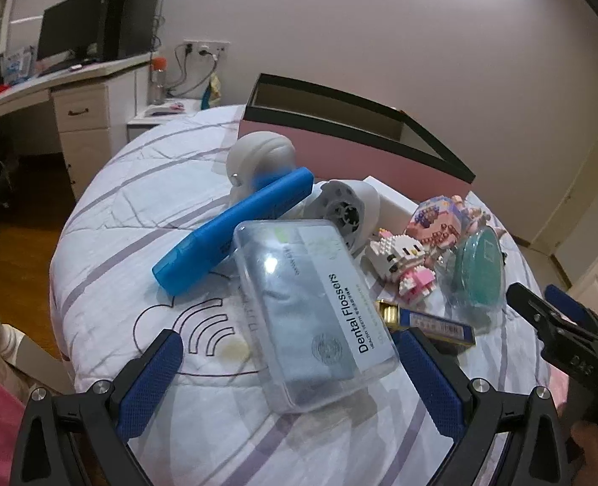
**Which of the spot at pixel 280,357 and the spot at pixel 429,211 is the camera farther from?
1) the spot at pixel 280,357
2) the spot at pixel 429,211**
2

**How distant is the spot at pixel 222,382 from the spot at pixel 463,86?
1) 37.3 in
2) 71.2 in**
2

**distance from camera to the spot at pixel 222,382?
1) 1.0 in
2) 2.1 in
3) 4.2 in
4) 8.7 in**
3

**Tell me the distance between the camera and the spot at pixel 172,132.
1) 10.9 in
2) 5.4 in
3) 2.7 in**
1

**Checking: how far is the spot at pixel 479,247 from my camera right now?
1) 2.8 in
2) 6.1 in**
2

